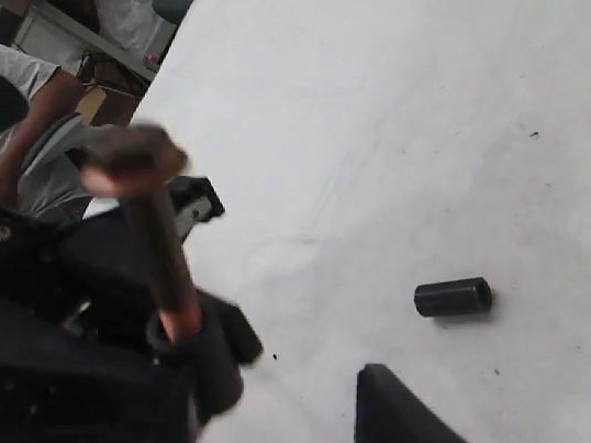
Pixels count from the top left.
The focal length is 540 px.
Query: How wide is the spare black sleeve, for grasping purposes?
Result: 1.8 cm.
Query: Need depth of the bolt from the camera.
Result: 12.0 cm.
Query: What is the real-world size of the spare black sleeve at its longest?
Result: 3.8 cm.
Query: The bolt seen at (156,236) and the spare black sleeve seen at (452,297): distance?
Result: 18.6 cm.
Query: Estimate depth: the spare black sleeve.
Result: 26.6 cm.
